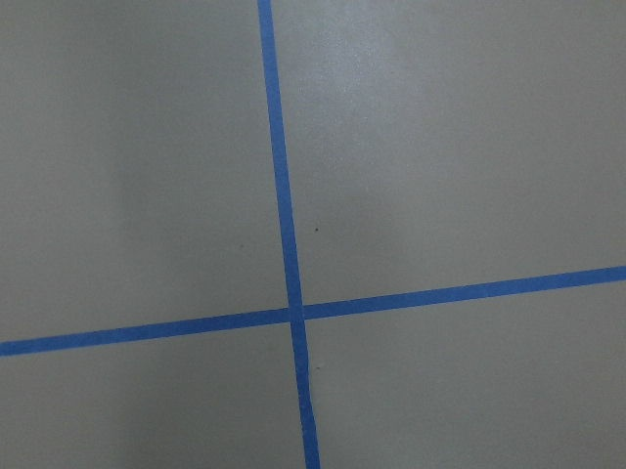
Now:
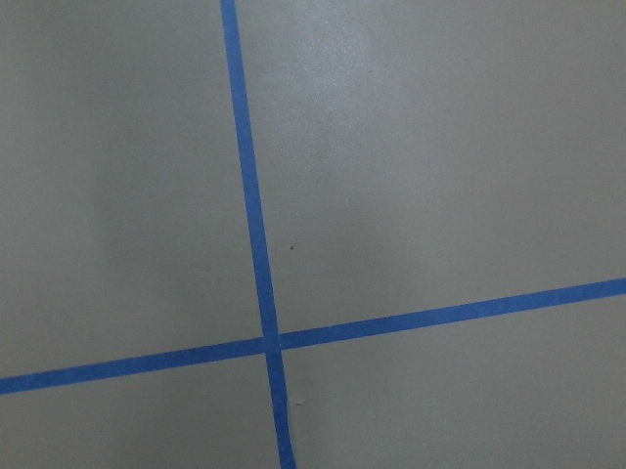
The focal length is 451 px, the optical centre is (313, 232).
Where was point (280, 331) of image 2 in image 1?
[303, 303]
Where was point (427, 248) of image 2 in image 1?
[438, 234]
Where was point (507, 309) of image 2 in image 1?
[508, 290]
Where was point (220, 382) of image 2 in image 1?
[249, 346]
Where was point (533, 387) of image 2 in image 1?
[530, 361]
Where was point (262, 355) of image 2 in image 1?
[287, 323]
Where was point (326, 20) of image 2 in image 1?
[353, 24]
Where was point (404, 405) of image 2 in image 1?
[413, 373]
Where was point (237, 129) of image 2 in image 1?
[270, 122]
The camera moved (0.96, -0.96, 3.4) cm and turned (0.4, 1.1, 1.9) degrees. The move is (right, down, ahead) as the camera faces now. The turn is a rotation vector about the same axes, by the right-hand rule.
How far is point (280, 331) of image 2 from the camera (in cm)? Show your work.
Match in image 1: (303, 303)
Lens distortion: small
Corrected for the turn = (303, 303) rotated by (-0.4, -1.1, -1.9) degrees = (297, 307)
Parallax in y = 307 - 331 = -24 px
Pixels from centre = 307 - 232 = 75 px
Depth = (focal length * move down - pixels from centre * move ahead) / parallax = (451 * (-0.96) - 75 * 3.4) / (-24) = (-432.96 - 255) / (-24) = -687.96 / (-24) = 28.7 cm
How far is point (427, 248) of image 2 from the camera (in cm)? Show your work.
Match in image 1: (438, 234)
Lens distortion: small
Corrected for the turn = (438, 234) rotated by (-0.4, -1.1, -1.9) degrees = (429, 233)
Parallax in y = 233 - 248 = -15 px
Pixels from centre = 233 - 232 = 1 px
Depth = (focal length * move down - pixels from centre * move ahead) / parallax = (451 * (-0.96) - 1 * 3.4) / (-15) = (-432.96 - 3.4) / (-15) = -436.36 / (-15) = 29.1 cm
